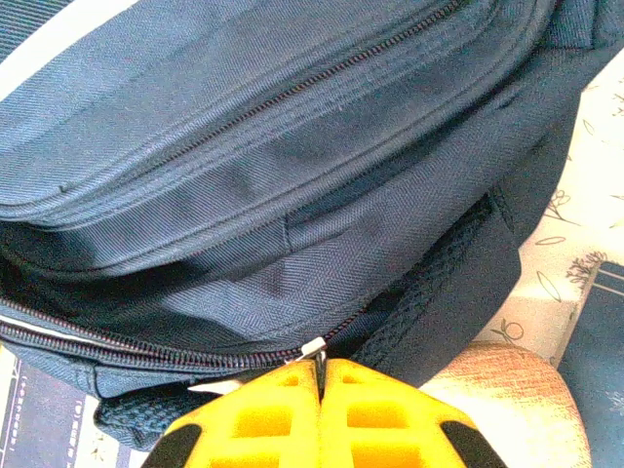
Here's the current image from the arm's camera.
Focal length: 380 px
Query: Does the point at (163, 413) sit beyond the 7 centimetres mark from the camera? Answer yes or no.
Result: Yes
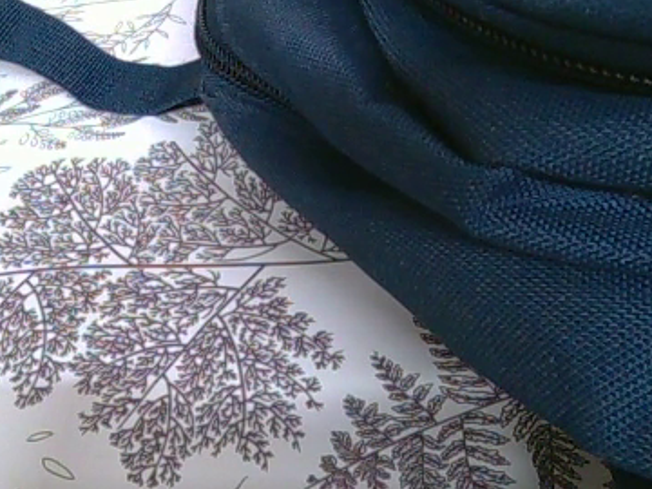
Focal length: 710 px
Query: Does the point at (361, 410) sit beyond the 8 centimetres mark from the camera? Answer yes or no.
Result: Yes
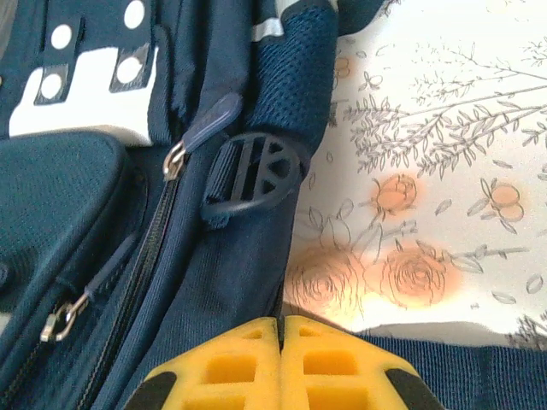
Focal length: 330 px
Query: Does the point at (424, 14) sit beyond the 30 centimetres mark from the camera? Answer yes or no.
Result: No
